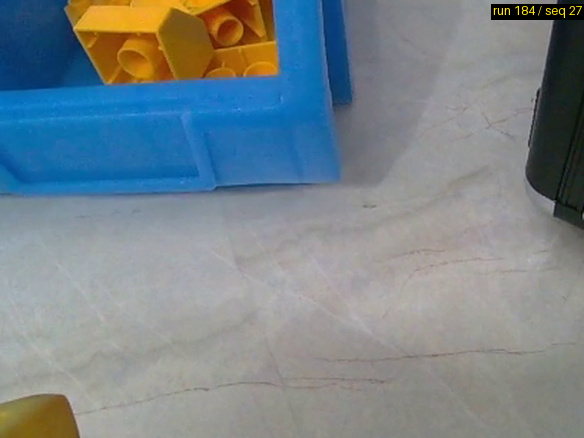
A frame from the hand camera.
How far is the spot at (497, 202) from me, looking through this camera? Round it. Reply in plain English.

Approximately 19cm.

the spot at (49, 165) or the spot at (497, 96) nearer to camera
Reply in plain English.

That's the spot at (49, 165).

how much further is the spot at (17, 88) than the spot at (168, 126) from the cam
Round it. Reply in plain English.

By about 7cm.

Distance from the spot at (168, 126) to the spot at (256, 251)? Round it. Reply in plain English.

That's roughly 5cm.

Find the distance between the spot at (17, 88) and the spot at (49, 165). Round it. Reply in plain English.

7cm

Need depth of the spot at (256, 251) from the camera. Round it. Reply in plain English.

Its depth is about 19cm.

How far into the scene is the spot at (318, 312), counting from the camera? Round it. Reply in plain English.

It's 18cm away.

